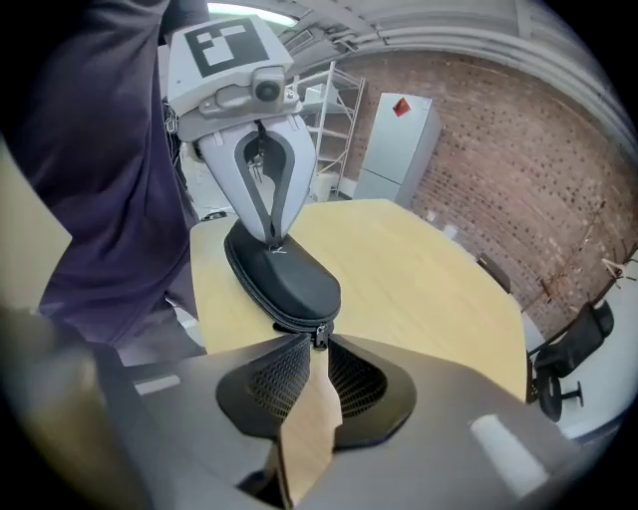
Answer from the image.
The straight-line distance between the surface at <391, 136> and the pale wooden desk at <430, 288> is 153.5 centimeters.
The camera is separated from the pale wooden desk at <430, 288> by 20.9 centimeters.
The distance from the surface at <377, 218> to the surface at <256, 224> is 32.9 centimeters.
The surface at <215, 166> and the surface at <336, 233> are 21.2 centimeters apart.
